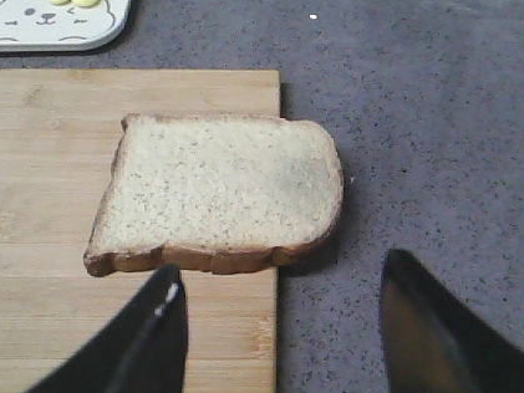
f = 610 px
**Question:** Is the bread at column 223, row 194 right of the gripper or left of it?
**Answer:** Left.

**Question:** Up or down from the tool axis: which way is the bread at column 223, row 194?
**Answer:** Down.

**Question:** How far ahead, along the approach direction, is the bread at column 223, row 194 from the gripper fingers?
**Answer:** Approximately 8.7 in.

